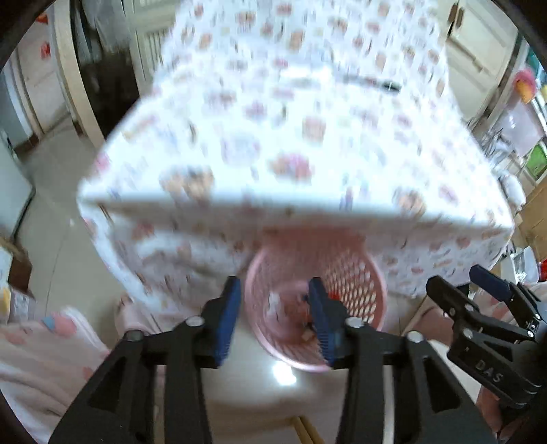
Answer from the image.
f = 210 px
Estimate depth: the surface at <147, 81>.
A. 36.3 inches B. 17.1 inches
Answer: B
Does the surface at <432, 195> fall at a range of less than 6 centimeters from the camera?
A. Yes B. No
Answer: B
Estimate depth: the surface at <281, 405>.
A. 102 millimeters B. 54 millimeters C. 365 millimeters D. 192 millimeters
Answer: C
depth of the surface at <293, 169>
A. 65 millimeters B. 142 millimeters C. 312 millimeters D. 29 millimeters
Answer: B
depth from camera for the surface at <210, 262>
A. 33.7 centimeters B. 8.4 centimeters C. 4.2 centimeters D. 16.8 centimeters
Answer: A
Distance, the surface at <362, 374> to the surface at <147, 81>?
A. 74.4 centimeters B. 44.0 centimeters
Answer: A
